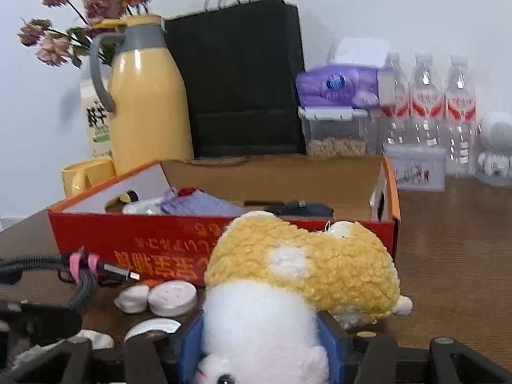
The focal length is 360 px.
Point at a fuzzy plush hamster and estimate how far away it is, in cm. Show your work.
Pixel: (289, 300)
Opposite edges: (202, 347), (323, 347)
Span in the image = 323 - 202 = 121 px
Actual span: about 4.0 cm
Depth = focal length * actual span / span in the image = 360 * 4.0 / 121 = 11.9 cm
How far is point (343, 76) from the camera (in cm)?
48.4
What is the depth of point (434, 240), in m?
0.346
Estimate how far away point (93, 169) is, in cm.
52.2
